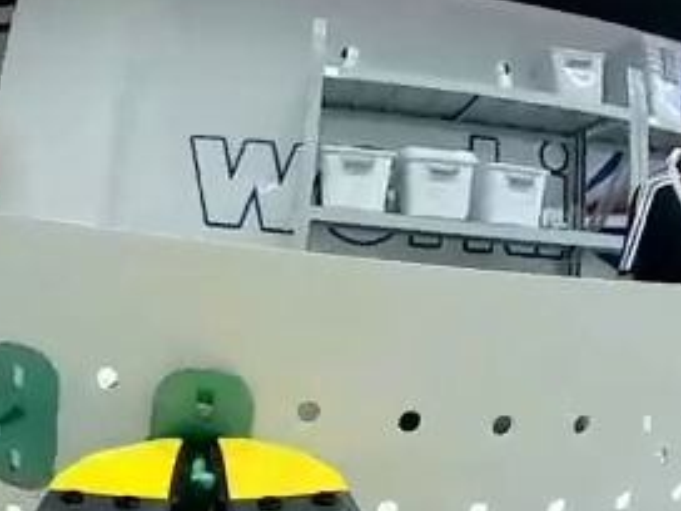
(1) Not the pixel distance, the real one: how far is the point at [461, 226] from the point at [179, 26] in feet? A rough figure will do. Leave out the unit.
Solution: 6
(2) From the camera, how far is the point at [594, 259] in feet? A rough figure will do. Leave out the unit.
Solution: 8
(3) Find the distance between the point at [321, 171] and the camera. In feet, please. A rough figure will do. Leave out the unit.
Solution: 7
